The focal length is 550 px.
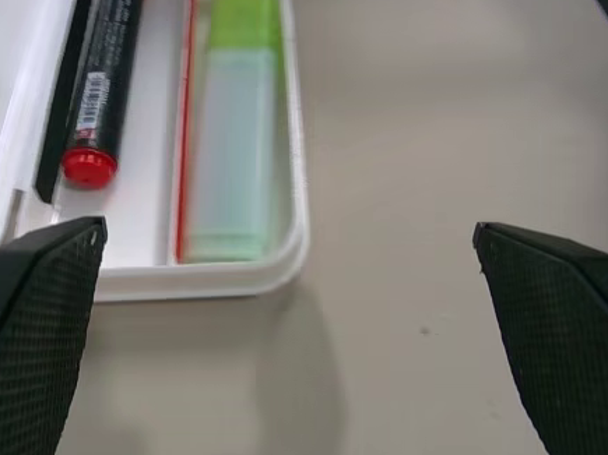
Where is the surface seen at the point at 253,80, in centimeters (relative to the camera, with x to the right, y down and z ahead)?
(-1.8, -5.2, 19.2)

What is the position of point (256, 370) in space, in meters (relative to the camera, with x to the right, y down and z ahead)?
(-0.013, 0.039, 0.153)

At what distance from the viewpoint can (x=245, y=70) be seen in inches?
7.62

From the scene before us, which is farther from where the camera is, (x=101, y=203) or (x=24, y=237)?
(x=101, y=203)

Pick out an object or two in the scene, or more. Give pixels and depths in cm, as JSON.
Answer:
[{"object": "green marker", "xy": [235, 124], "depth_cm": 18.4}, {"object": "red marker", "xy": [97, 62], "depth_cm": 19.3}]

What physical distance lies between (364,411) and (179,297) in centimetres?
6.1

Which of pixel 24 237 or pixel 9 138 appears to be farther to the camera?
pixel 9 138

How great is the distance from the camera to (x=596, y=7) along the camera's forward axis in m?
0.224

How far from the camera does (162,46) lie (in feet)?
0.687

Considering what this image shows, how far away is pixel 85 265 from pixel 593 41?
20.7 centimetres

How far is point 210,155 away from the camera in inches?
7.02

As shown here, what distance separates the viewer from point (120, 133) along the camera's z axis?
0.185 meters

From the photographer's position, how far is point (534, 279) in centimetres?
8.7

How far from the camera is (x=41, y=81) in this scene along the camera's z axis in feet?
0.615

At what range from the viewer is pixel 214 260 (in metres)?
0.159

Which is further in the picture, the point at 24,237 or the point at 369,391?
the point at 369,391

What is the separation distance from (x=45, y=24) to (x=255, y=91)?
0.087 metres

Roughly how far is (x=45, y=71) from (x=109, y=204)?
58mm
